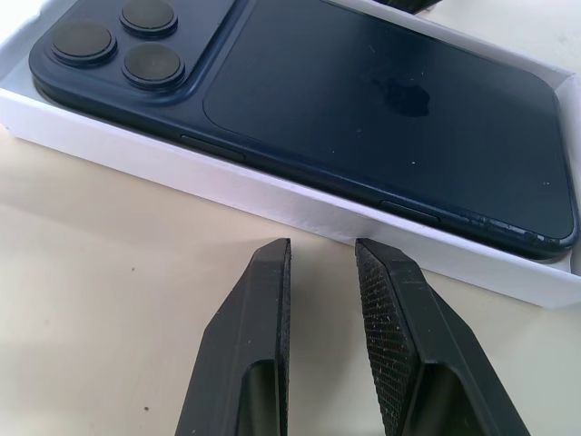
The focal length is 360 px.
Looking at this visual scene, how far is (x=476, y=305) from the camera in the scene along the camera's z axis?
107 millimetres

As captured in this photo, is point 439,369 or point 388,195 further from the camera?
point 388,195

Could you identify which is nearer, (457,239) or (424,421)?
(424,421)

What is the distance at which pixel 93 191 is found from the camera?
0.336 feet

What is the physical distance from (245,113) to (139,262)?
1.91 inches

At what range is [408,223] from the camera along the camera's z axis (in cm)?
9.0

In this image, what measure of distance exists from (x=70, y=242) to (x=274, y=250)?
56 millimetres

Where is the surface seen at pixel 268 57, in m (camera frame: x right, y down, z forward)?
(-0.007, -0.047, 0.103)

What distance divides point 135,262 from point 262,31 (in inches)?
3.03

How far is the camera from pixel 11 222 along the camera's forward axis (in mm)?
95

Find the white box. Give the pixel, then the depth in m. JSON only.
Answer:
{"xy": [300, 203], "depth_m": 0.092}

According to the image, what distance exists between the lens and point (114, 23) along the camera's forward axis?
9.8cm

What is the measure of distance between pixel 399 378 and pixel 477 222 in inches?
1.88

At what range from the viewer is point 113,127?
0.087 m

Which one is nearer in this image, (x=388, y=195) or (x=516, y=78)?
(x=388, y=195)

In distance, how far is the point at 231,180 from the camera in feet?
0.295

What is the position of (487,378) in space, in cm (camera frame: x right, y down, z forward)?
(3.1, 2.5, 5.6)

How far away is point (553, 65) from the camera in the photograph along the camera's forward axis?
13.3 centimetres
